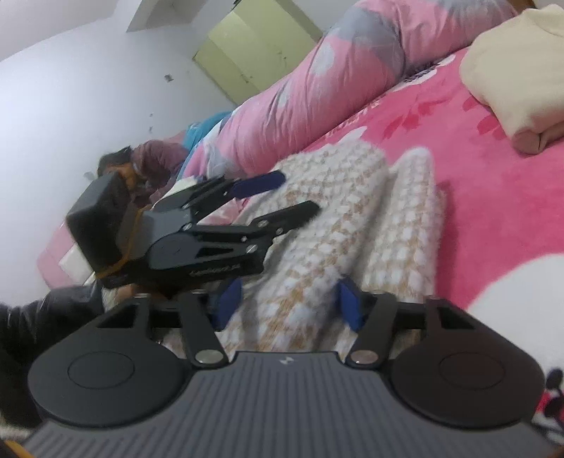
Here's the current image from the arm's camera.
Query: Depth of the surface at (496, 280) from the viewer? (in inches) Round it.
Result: 4 in
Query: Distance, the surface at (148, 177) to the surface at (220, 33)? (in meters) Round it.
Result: 1.85 m
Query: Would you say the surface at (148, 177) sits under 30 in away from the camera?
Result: nope
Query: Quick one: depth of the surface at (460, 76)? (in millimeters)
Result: 311 mm
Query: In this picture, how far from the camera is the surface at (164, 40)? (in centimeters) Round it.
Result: 214 cm
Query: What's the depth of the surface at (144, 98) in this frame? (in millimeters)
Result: 1857 mm
